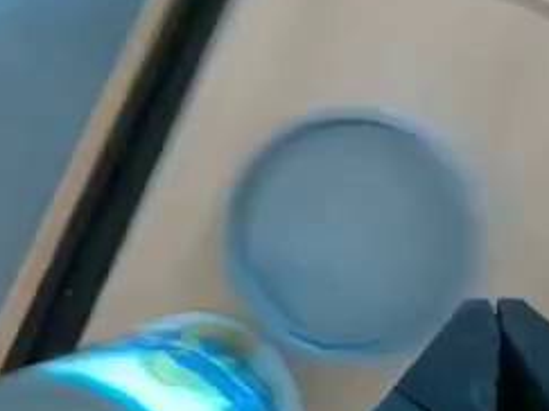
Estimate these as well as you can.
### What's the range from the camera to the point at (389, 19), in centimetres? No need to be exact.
21 cm

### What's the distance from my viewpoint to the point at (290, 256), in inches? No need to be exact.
7 in

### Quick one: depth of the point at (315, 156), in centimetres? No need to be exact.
18 cm

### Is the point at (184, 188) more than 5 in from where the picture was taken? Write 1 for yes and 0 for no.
1

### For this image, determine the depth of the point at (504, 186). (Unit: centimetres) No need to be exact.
20 cm

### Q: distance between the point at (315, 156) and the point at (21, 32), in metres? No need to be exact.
1.11 m

